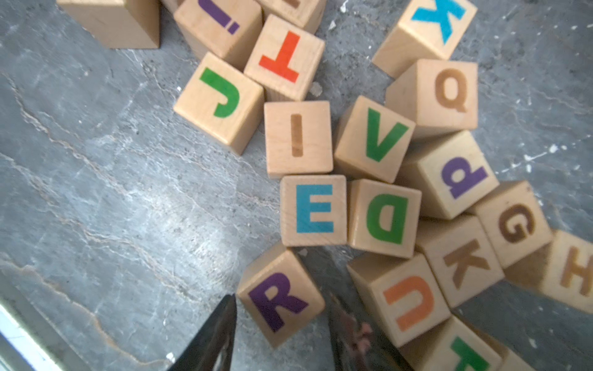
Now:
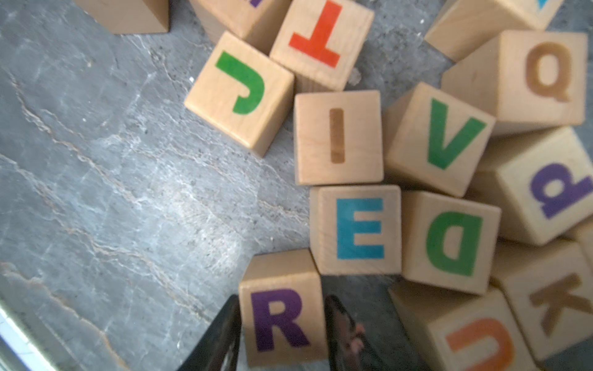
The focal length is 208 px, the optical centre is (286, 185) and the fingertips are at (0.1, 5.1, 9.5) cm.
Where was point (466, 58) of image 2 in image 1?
[399, 77]
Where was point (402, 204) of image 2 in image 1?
[347, 189]
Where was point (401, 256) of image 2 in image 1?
[346, 230]
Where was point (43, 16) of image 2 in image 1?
[43, 30]
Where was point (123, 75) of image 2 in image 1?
[117, 84]
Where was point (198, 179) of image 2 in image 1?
[184, 174]
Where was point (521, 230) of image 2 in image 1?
[437, 208]
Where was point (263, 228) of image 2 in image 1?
[241, 216]
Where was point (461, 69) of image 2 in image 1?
[396, 86]
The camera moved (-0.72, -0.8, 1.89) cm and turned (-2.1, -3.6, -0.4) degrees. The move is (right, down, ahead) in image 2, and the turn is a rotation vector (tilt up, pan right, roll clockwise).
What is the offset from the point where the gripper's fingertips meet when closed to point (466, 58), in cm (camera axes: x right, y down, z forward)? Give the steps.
Match in image 1: (399, 77)
Lens distortion: small
With the camera's turn undone = (399, 77) rotated by (2.1, 3.6, 0.4) degrees = (420, 64)
Shift in x = 420 − 466 = -46 px
Pixels from centre = 420 − 286 = 134 px
Depth = (focal length × move right − pixels from centre × move ahead) / shift = (208 × (-0.72) − 134 × 1.89) / (-46) = (-149.76 − 253.26) / (-46) = -403.02 / (-46) = 8.8 cm
Right of the camera ≈ 7.6 cm
Down from the camera ≈ -5.0 cm
Offset = (right, down, depth) − fingertips = (7.6, -5.0, 8.8) − (0.1, 5.1, 9.5) = (7.5, -10.1, -0.7) cm
Between the fingers? no
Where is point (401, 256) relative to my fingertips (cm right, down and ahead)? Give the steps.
Match in image 1: (346, 230)
Lens distortion: small
With the camera's turn undone = (346, 230) rotated by (2.1, 3.6, 0.4) degrees = (360, 223)
Shift in x = 360 − 401 = -41 px
Pixels from centre = 360 − 286 = 74 px
Depth = (focal length × move right − pixels from centre × move ahead) / shift = (208 × (-0.72) − 74 × 1.89) / (-41) = (-149.76 − 139.86) / (-41) = -289.62 / (-41) = 7.1 cm
Right of the camera ≈ 3.9 cm
Down from the camera ≈ 2.2 cm
Offset = (right, down, depth) − fingertips = (3.9, 2.2, 7.1) − (0.1, 5.1, 9.5) = (3.8, -2.9, -2.4) cm
Between the fingers? no
